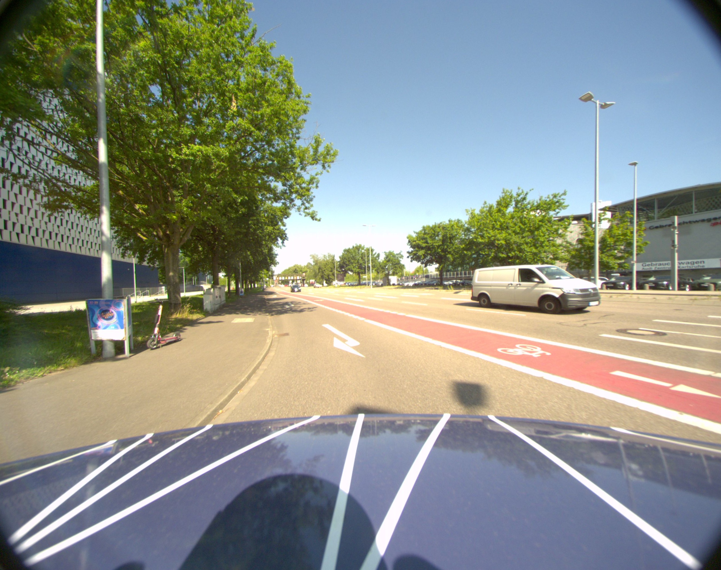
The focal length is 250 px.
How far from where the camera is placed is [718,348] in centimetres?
518

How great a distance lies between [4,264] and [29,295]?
302 centimetres

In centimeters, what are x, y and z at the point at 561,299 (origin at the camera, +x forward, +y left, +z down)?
(904, -713, 42)

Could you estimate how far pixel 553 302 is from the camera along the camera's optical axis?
925 centimetres

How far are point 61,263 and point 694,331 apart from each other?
4070 centimetres

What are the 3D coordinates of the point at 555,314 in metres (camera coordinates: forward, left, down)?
(10.26, -7.82, 1.06)

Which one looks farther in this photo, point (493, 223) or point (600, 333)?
point (493, 223)

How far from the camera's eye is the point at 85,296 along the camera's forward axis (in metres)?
26.6

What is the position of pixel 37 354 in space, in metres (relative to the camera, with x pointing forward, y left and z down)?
(5.92, 7.58, 1.55)

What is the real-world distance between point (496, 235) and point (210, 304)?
98.2 ft

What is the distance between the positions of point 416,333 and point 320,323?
15.3 ft

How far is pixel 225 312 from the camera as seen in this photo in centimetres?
1591

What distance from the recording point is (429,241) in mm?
40068

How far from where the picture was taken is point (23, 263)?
19.9m

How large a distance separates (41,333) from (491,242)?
36.9m

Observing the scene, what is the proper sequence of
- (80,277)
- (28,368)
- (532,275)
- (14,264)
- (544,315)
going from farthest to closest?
1. (80,277)
2. (14,264)
3. (532,275)
4. (544,315)
5. (28,368)

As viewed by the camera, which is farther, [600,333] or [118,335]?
[600,333]

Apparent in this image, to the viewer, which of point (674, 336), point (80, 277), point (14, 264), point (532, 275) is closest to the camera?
point (674, 336)

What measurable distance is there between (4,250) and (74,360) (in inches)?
958

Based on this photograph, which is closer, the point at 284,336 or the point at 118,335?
the point at 118,335

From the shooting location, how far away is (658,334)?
21.3 ft

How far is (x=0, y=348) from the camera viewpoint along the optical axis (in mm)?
5835

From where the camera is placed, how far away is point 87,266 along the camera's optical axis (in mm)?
27146
